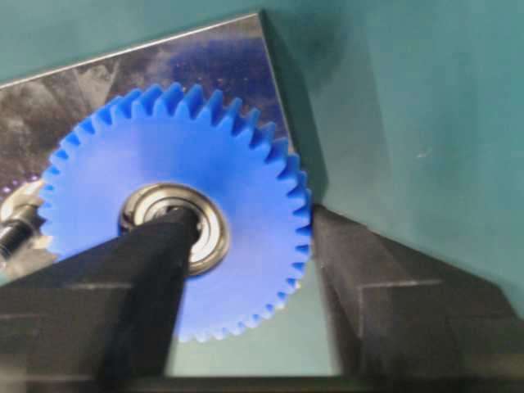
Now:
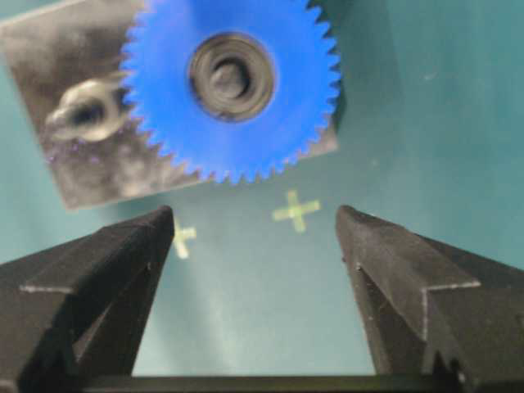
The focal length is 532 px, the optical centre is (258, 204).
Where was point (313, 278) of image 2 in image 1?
[294, 354]
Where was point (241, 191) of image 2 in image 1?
hidden
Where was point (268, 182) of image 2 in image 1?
hidden
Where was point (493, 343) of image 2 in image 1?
on the gripper
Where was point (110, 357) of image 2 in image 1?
on the gripper
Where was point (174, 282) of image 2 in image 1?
hidden
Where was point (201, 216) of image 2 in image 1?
hidden
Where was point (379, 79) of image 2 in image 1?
[364, 160]
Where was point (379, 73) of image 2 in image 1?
[364, 153]
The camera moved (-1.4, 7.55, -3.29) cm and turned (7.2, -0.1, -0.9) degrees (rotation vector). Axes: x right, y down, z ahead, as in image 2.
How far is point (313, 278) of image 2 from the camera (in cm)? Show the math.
Match in image 1: (294, 354)
Lens distortion: small
Without the rotation = (294, 354) rotated by (-7.2, 0.1, 0.9) degrees = (294, 430)
Parallax in y = 430 − 278 = 152 px
Pixels from centre = 430 − 204 = 226 px
Depth = (focal length × move down − pixels from centre × move ahead) ÷ parallax = (532 × 7.55 − 226 × (-3.29)) ÷ 152 = (4016.6 − (-743.54)) ÷ 152 = 4760.14 ÷ 152 = 31.3 cm
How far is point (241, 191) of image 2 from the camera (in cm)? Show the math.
Match in image 1: hidden, so can't triangulate
Estimated depth ≈ 30.0 cm
